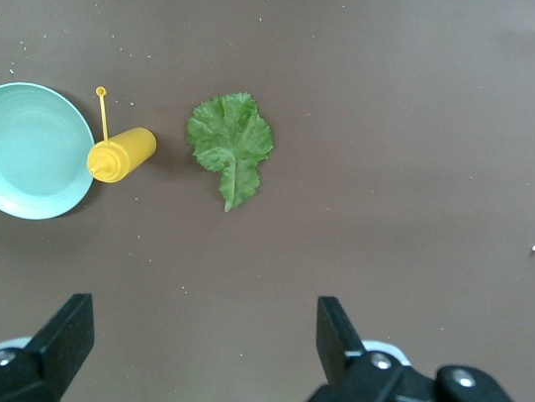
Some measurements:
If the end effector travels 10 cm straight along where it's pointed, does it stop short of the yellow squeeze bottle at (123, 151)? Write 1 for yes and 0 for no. 1
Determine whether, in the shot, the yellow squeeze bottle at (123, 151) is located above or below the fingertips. above
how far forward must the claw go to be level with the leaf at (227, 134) approx. 0.389 m
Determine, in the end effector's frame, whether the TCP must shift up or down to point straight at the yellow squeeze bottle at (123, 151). up
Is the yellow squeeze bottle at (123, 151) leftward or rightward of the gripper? left
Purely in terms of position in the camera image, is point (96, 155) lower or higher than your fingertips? higher
